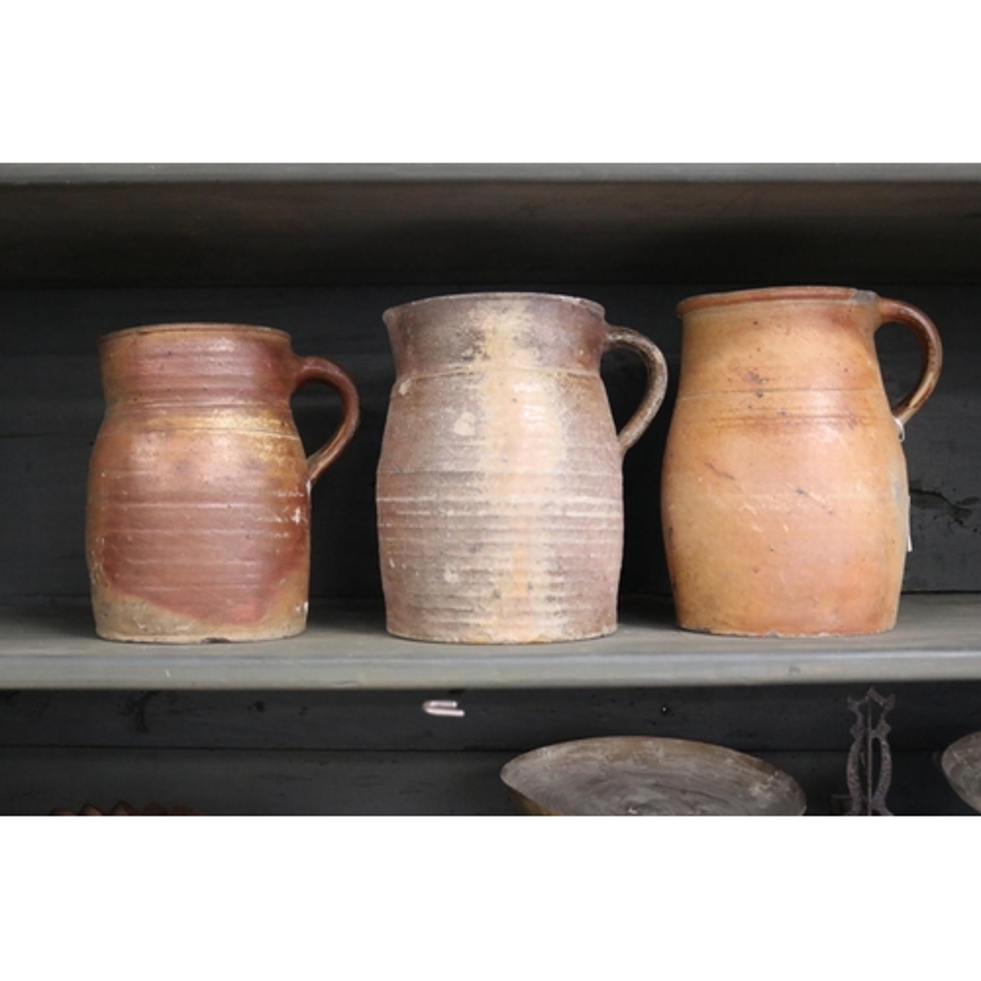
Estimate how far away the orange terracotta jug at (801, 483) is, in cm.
105.1
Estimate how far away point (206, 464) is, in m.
1.043
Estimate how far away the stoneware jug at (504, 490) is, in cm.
101.9
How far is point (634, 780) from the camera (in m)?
1.288
